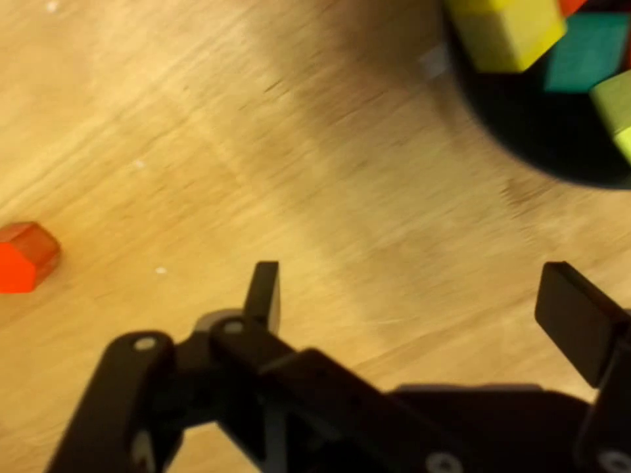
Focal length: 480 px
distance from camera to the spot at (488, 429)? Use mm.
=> About 84mm from the camera.
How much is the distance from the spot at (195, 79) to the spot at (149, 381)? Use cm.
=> 20.4cm or so.
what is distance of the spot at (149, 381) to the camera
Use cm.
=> I'd estimate 9.5cm.
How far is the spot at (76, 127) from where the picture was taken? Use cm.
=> I'd estimate 27.8cm.
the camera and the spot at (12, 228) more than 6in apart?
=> Yes
